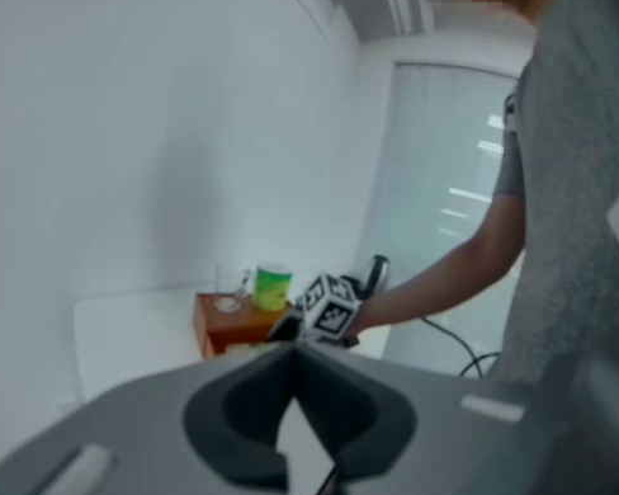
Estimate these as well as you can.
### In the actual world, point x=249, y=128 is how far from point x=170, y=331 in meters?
0.676 m

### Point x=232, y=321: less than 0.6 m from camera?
Yes

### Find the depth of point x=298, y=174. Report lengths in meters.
0.837 m

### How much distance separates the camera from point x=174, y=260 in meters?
0.513 m

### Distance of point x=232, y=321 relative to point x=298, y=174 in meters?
0.687 m

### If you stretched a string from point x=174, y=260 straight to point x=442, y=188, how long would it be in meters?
1.341 m

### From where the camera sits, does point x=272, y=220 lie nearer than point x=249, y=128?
No

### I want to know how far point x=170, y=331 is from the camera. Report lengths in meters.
0.349 m

